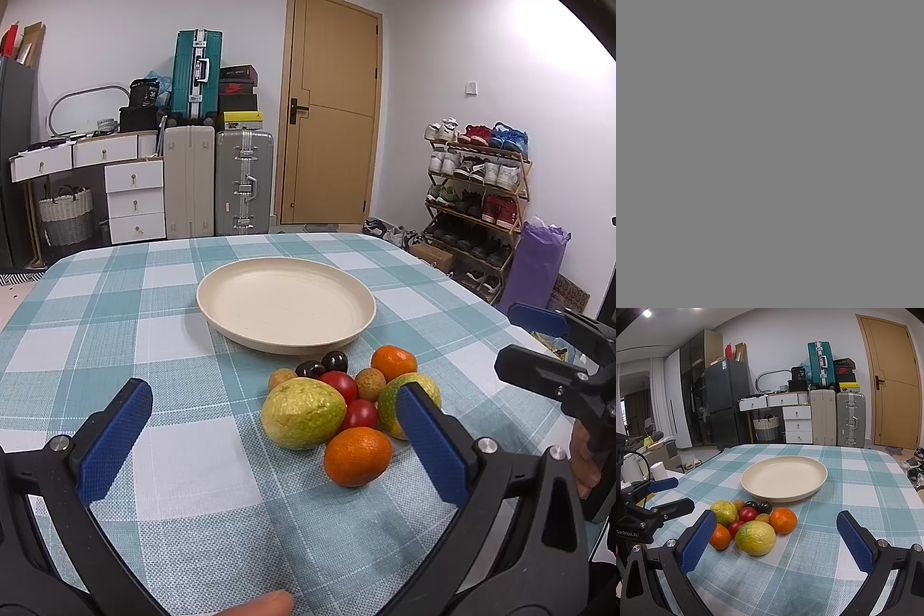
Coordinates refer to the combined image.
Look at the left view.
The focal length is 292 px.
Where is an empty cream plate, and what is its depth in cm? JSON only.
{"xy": [286, 303], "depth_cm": 35.3}
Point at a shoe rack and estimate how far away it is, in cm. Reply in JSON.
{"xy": [475, 190], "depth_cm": 139.9}
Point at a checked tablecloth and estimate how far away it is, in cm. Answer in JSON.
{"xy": [196, 474], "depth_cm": 16.0}
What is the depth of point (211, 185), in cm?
162.1
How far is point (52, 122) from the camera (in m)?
1.35
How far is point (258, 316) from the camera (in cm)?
32.9
